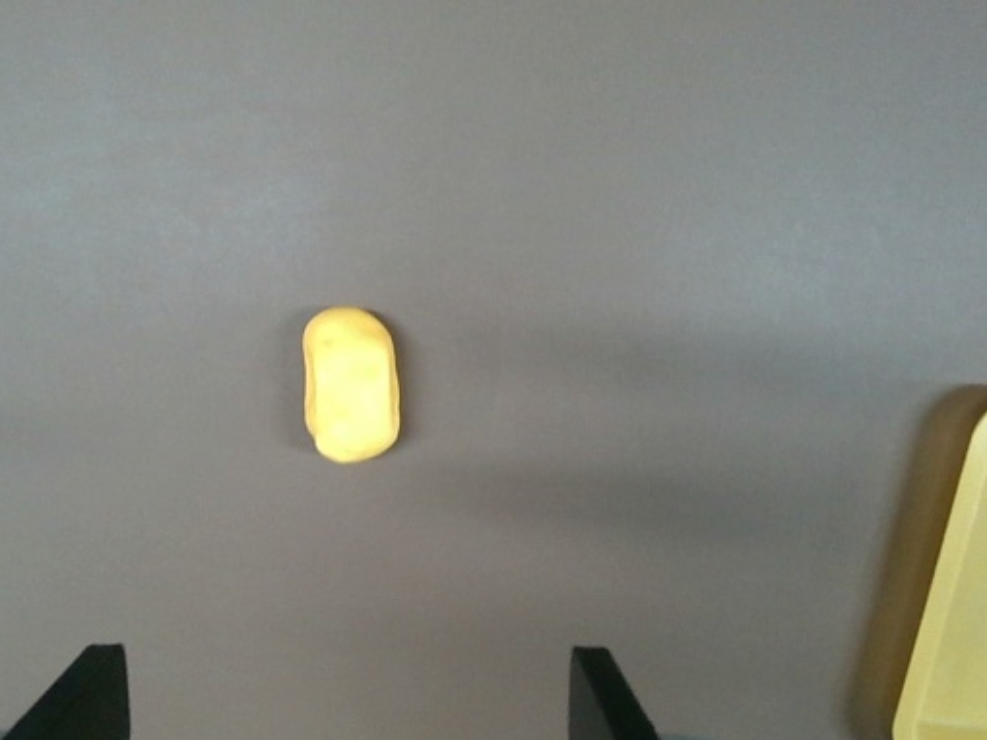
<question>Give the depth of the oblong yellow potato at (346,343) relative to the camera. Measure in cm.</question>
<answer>41.1 centimetres, roughly.</answer>
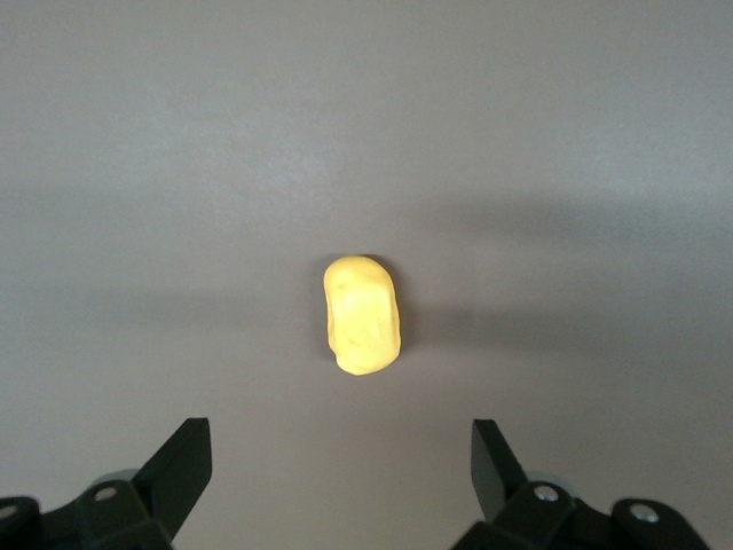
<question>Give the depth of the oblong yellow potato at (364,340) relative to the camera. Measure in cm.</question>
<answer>31.2 centimetres, roughly.</answer>
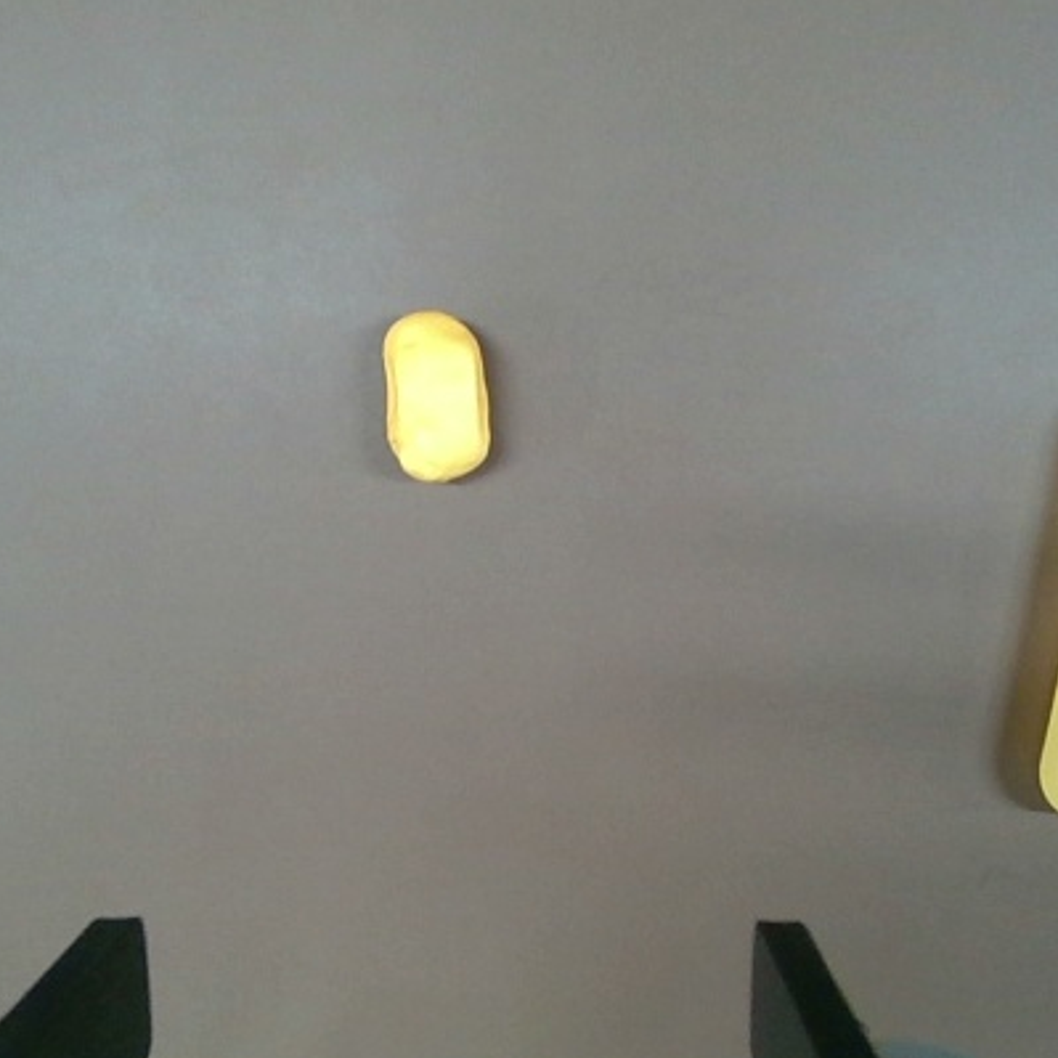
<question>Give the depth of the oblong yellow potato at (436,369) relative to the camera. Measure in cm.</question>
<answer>54.0 centimetres, roughly.</answer>
